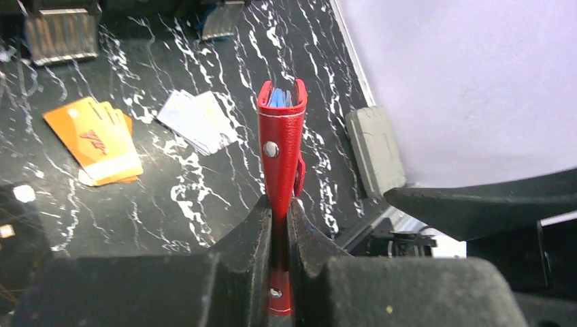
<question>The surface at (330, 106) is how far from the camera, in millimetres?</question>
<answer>648 mm</answer>
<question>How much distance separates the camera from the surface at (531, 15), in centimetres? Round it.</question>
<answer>55 cm</answer>
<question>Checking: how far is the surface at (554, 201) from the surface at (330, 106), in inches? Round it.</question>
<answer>20 in</answer>
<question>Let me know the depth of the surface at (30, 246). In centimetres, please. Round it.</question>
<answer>30 cm</answer>
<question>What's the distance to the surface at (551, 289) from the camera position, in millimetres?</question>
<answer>160 mm</answer>
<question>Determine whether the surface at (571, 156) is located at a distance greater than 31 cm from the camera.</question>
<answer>yes</answer>
